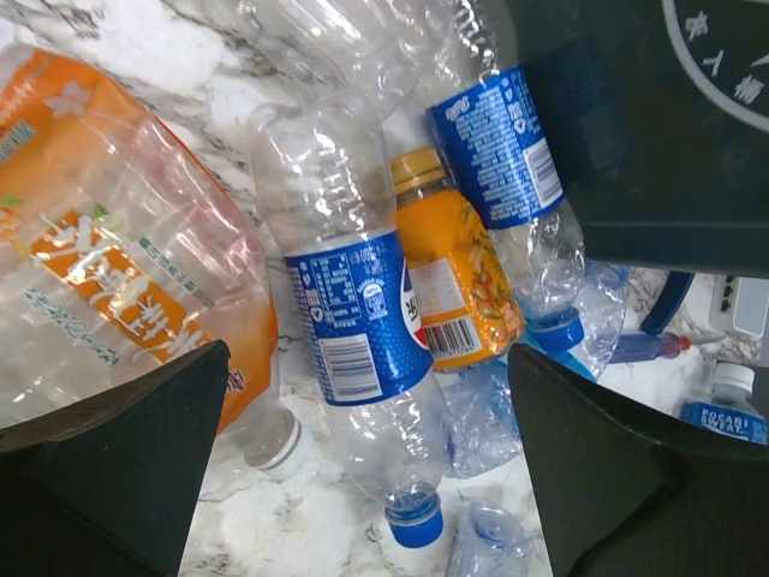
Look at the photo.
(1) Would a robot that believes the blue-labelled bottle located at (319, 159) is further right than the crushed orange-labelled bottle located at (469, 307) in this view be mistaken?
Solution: yes
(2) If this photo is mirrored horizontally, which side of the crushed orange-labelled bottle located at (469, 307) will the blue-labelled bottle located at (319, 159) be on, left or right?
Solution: right
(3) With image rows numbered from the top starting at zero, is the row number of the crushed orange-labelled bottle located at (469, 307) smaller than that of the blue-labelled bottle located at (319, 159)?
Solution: no
